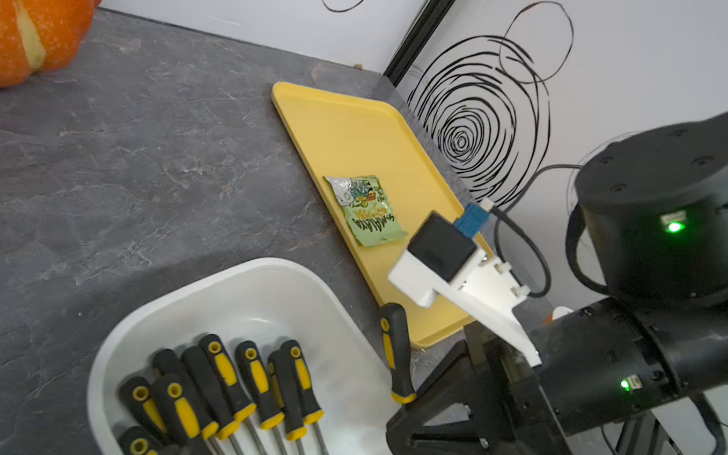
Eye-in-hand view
Which is farther out, the spot at [303, 191] or the spot at [638, 158]?
A. the spot at [638, 158]
B. the spot at [303, 191]
B
How far away from the viewer does the spot at [522, 181] sit?
A. 69.6 centimeters
B. 28.9 centimeters
C. 18.6 centimeters
D. 44.8 centimeters
A
Does the camera see the spot at [504, 70] from a shorter distance than the spot at [249, 337]?
A. Yes
B. No
B
Looking at this photo, what's the depth of the spot at [654, 132]?
A. 11.6 centimeters
B. 17.8 centimeters
B
